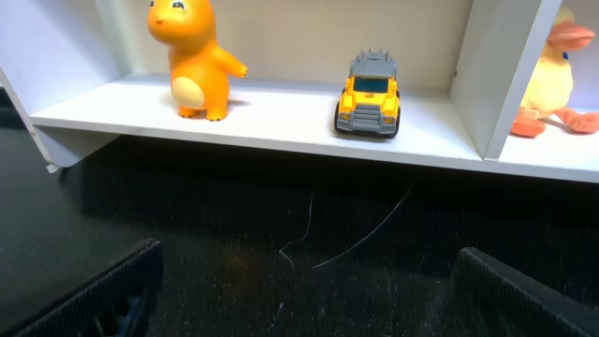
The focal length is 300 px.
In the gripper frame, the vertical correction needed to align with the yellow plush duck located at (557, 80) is 20 mm up.
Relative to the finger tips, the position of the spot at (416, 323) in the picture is lower.
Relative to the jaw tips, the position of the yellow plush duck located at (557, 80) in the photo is higher.
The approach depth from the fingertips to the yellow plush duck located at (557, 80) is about 251 mm.
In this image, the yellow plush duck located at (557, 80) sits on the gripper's right.
